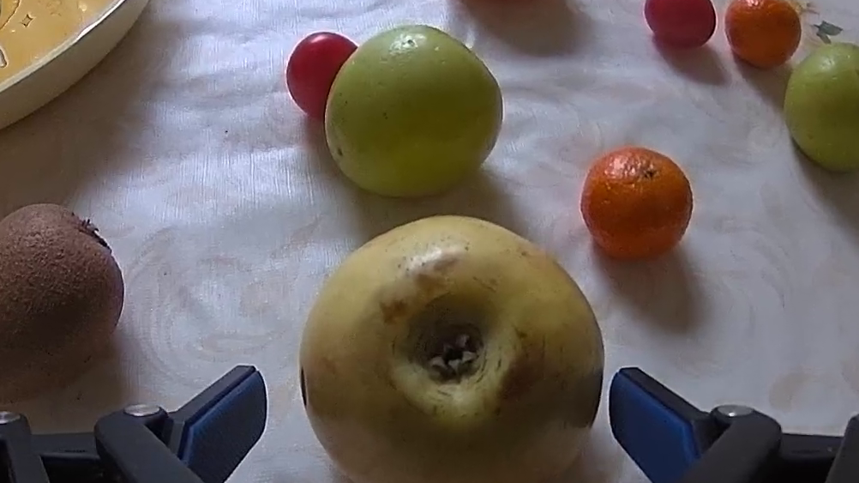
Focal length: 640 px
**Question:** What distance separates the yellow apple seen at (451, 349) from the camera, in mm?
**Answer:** 124

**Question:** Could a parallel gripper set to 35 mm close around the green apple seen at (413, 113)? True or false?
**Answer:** False.

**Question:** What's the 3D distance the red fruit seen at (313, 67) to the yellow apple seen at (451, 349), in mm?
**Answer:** 119

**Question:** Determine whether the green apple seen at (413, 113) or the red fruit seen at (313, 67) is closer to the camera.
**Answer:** green apple

